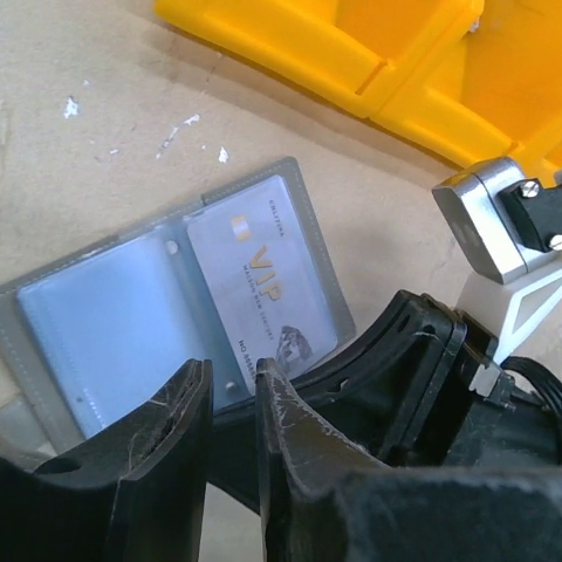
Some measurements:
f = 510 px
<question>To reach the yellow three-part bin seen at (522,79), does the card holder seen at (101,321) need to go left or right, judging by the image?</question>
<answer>Right.</answer>
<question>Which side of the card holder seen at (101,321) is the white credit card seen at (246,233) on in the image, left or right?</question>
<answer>Right.</answer>
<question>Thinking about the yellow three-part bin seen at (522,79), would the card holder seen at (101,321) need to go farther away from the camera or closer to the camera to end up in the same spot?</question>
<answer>Farther.</answer>
